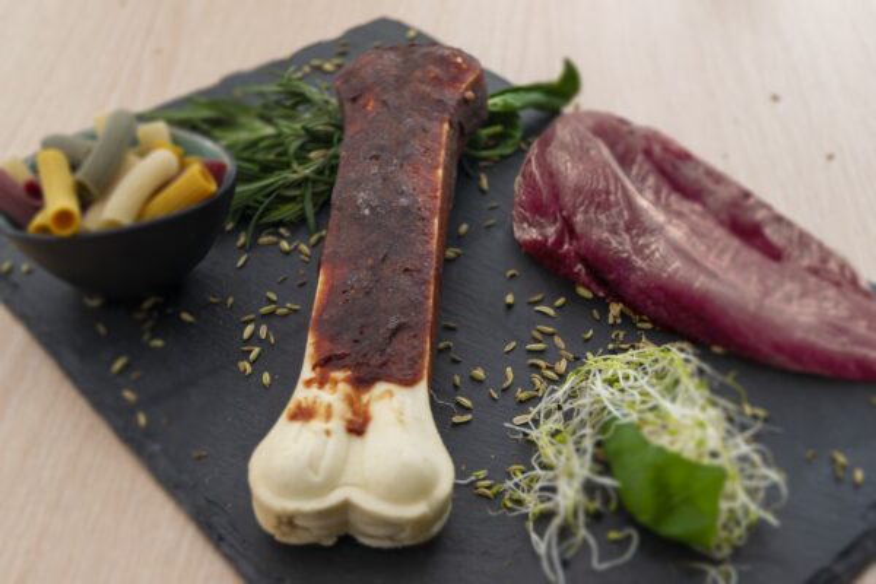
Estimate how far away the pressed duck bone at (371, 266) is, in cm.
41.6
